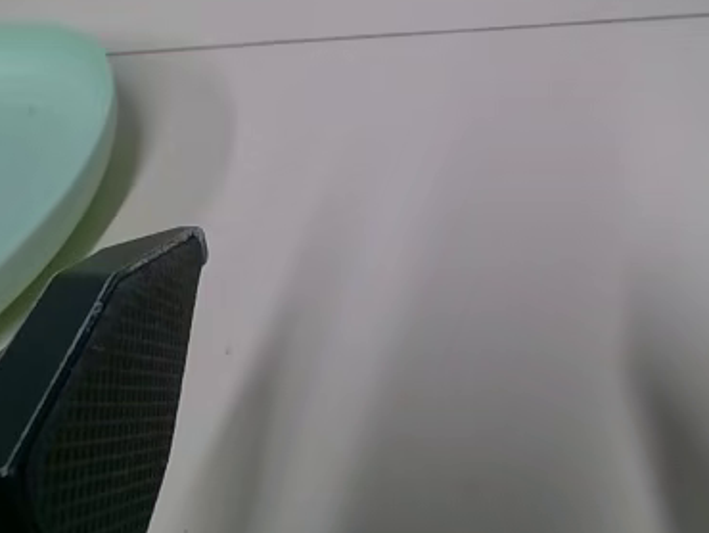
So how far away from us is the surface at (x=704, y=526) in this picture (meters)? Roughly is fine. That's 0.13 meters.
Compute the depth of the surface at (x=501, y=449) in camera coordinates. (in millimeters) I'd estimate 149 millimeters.
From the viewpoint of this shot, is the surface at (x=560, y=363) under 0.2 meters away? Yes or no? yes
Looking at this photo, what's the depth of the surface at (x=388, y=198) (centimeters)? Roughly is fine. That's 20 centimeters.
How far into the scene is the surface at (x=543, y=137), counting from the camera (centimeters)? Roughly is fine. 21 centimeters from the camera.
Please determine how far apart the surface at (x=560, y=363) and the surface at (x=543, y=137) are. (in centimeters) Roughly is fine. They're about 7 centimeters apart.
